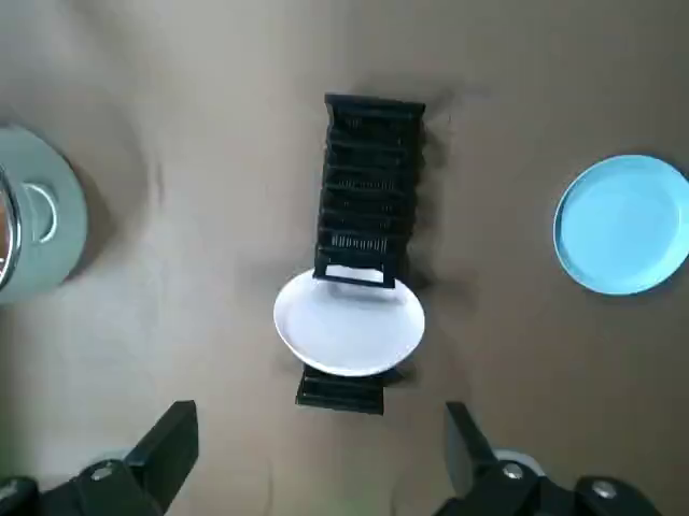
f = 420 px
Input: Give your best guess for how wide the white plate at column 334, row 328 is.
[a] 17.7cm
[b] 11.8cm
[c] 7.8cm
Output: [a]
